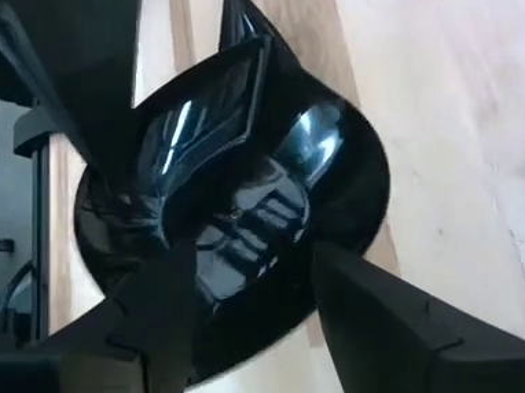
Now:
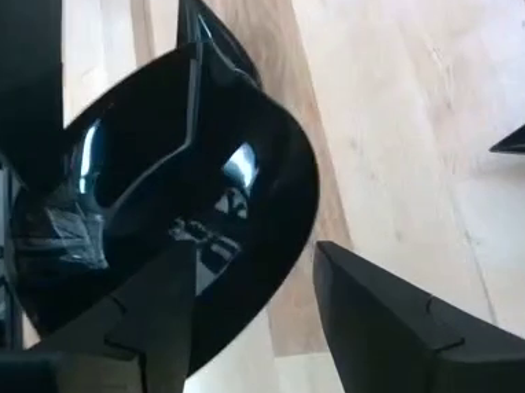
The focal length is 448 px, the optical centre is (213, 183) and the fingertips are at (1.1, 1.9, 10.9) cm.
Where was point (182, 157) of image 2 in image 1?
[239, 147]
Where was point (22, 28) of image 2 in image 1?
[97, 17]
